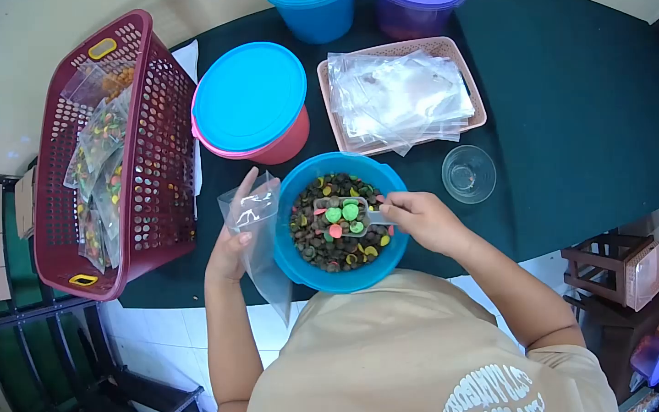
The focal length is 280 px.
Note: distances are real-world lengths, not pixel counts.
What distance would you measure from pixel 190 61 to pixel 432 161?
722mm

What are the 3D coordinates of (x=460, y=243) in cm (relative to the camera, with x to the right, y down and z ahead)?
(15.5, 4.5, 30.6)

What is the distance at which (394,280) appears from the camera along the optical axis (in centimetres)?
41.1

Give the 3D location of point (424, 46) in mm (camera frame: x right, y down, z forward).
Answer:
(215, -369, 545)

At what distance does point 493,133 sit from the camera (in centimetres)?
54.1

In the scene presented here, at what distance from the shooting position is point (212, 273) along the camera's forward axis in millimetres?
361

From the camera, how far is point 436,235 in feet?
1.039

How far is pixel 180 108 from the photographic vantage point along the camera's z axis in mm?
546

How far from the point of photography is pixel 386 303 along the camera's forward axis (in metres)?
0.348

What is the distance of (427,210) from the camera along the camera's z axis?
0.332 meters

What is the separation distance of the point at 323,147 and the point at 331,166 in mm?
146

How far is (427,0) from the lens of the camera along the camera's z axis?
418 mm

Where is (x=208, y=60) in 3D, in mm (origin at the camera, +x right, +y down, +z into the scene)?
(-348, -411, 668)

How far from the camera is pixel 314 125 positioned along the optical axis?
669mm

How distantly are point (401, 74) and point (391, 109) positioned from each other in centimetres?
9.5
